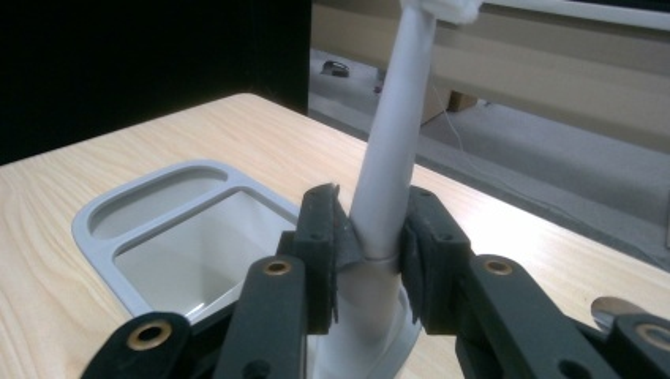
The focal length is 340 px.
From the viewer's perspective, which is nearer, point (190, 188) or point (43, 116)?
point (190, 188)

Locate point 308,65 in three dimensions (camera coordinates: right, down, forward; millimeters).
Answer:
(-96, -465, 1290)

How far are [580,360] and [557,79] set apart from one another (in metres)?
1.46

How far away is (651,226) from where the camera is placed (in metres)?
1.33

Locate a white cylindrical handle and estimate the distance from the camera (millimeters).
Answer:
(391,168), 86 millimeters

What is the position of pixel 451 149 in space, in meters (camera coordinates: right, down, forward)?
(0.588, -0.202, 1.729)

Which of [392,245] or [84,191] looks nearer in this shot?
[392,245]

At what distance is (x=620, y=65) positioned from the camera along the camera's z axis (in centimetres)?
109.3

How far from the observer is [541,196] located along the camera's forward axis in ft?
4.75

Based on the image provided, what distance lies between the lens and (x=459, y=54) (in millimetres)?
1395

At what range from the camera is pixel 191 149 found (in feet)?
1.38

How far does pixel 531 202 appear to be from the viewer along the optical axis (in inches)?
55.65

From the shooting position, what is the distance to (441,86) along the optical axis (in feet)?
4.95

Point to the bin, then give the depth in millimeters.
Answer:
(160, 237), 155 millimeters

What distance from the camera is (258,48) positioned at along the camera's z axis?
1126mm

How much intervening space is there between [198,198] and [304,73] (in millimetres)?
1199

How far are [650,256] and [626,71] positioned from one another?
653mm

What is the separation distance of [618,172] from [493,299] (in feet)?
6.77

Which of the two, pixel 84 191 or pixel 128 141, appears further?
pixel 128 141
